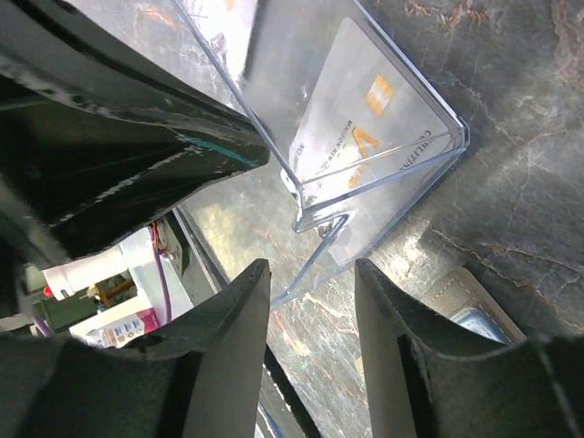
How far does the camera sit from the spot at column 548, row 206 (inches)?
Around 3.9 in.

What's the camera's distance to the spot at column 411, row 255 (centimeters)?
Estimated at 15.0 cm.

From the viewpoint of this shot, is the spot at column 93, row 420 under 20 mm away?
nope

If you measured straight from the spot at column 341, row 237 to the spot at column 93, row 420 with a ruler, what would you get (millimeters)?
Looks like 148 mm.

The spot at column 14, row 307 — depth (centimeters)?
10.9 cm.

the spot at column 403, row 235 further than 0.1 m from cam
yep

